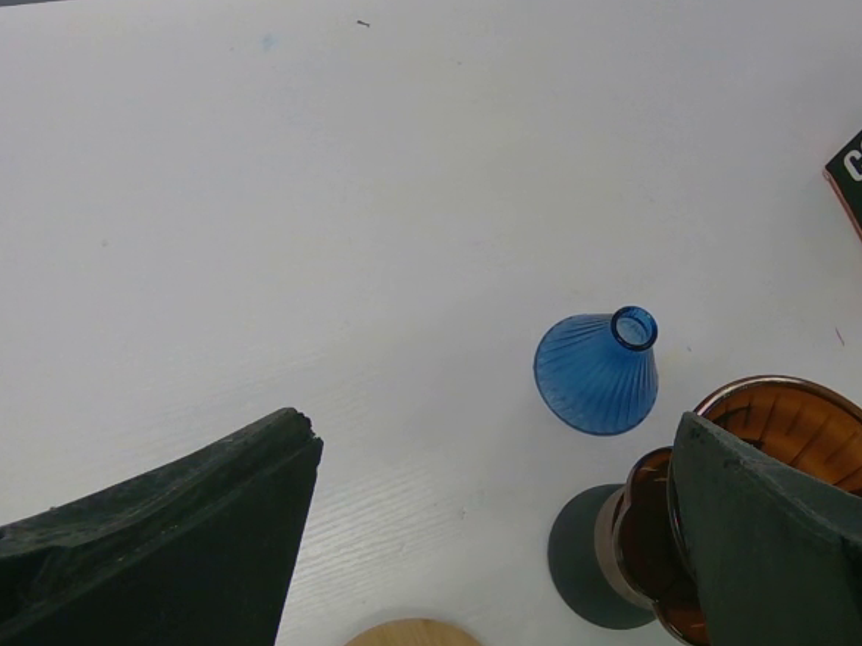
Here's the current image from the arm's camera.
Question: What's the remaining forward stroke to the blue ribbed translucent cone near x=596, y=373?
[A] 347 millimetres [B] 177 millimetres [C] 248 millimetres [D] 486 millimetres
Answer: [B] 177 millimetres

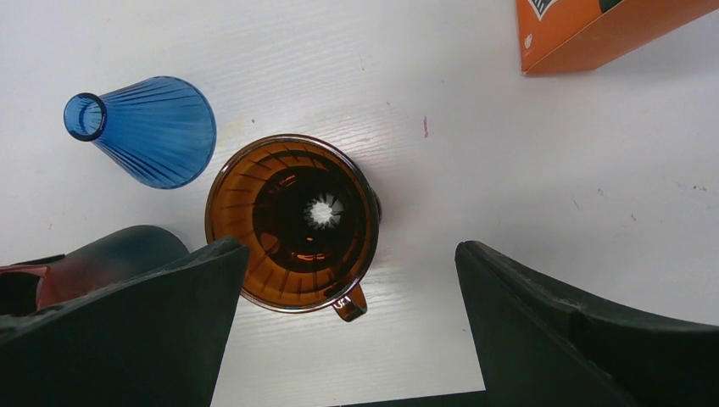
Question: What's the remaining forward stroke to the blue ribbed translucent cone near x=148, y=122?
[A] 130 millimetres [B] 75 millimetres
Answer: [A] 130 millimetres

